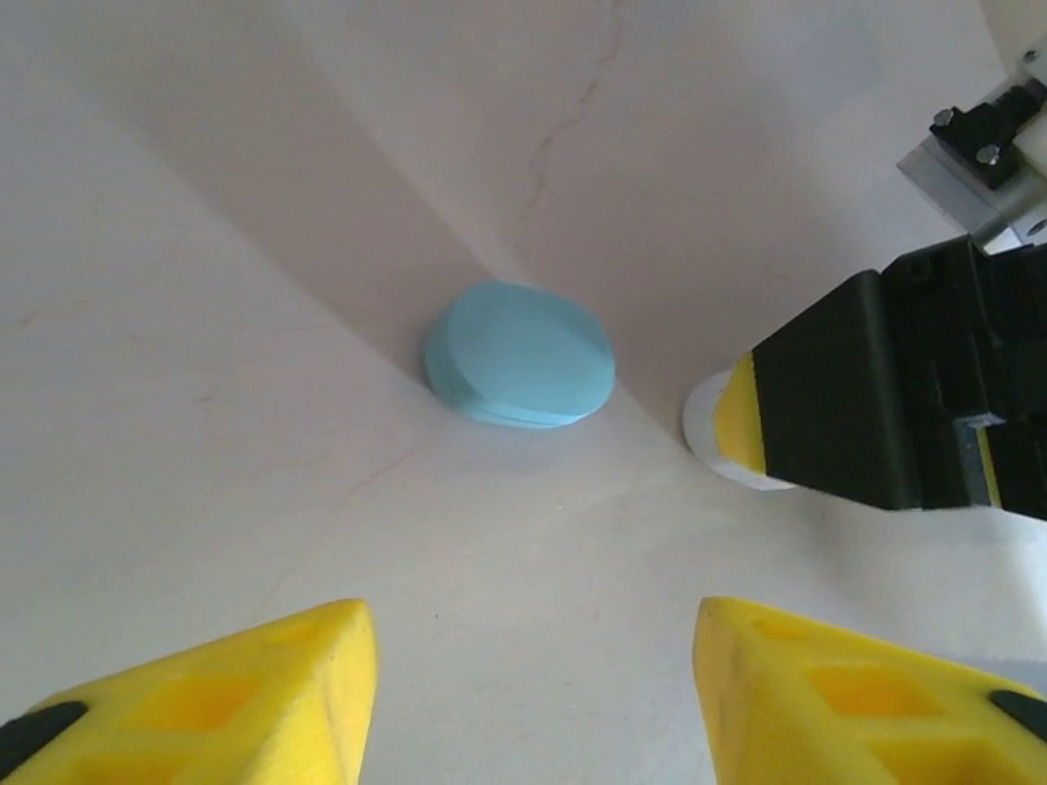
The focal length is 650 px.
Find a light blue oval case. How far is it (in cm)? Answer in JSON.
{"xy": [517, 355], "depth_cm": 18.7}
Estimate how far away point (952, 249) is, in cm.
15.0
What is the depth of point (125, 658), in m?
0.14
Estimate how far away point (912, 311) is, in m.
0.16
